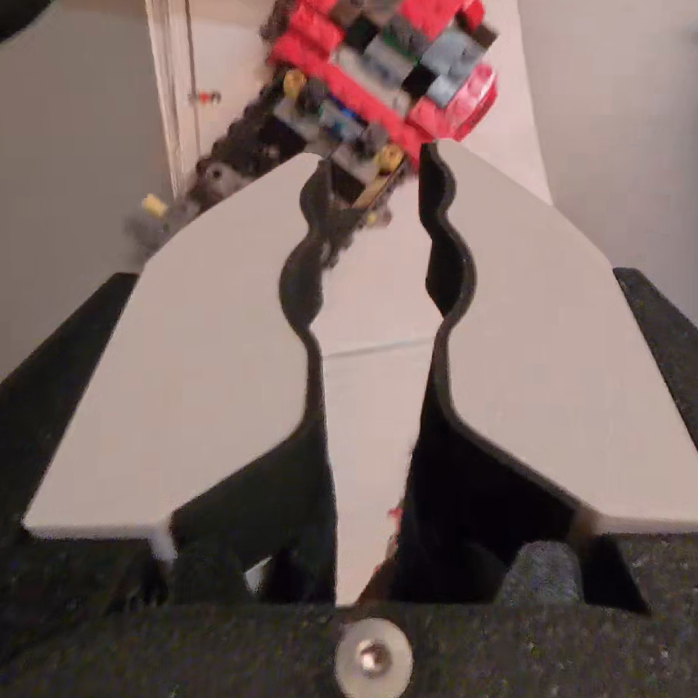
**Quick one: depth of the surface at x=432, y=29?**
approx. 19.5 cm

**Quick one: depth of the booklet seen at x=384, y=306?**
approx. 22.7 cm

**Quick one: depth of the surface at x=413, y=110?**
approx. 20.1 cm

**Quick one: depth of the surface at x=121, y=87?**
approx. 21.1 cm

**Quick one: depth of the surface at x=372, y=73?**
approx. 20.5 cm

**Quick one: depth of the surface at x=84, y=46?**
approx. 20.9 cm

